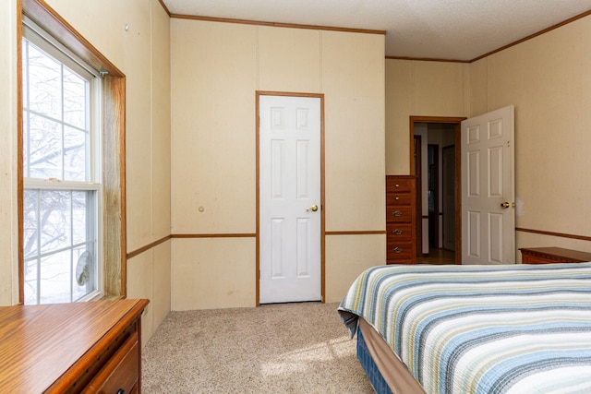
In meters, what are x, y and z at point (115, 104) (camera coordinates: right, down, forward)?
(-1.08, -0.55, 2.01)

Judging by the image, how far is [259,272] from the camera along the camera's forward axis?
128 inches

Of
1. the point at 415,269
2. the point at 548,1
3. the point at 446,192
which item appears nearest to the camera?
the point at 415,269

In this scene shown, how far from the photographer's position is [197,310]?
10.2 ft

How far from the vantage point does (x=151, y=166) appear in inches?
102

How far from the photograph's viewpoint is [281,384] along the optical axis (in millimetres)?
1880

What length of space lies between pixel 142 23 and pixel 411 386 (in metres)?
2.71

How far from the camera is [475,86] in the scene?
13.8ft

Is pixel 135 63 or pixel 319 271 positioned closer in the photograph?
pixel 135 63

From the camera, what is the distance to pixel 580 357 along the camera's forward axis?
80cm

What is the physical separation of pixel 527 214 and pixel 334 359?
274 cm

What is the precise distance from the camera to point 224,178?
3176 mm

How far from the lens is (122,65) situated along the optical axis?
204cm

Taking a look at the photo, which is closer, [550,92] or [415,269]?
[415,269]

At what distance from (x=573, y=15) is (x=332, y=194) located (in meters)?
2.72

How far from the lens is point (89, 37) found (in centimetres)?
165

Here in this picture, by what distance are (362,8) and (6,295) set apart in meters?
3.15

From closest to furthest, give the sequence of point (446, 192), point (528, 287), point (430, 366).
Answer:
point (430, 366), point (528, 287), point (446, 192)

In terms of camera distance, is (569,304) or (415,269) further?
(415,269)

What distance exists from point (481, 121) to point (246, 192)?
2914mm

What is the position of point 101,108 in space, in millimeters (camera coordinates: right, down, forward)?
(-1148, -523, 1979)

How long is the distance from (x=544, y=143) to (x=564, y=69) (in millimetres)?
691

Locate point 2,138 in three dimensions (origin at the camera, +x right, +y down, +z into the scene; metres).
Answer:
(-0.94, -0.19, 1.07)
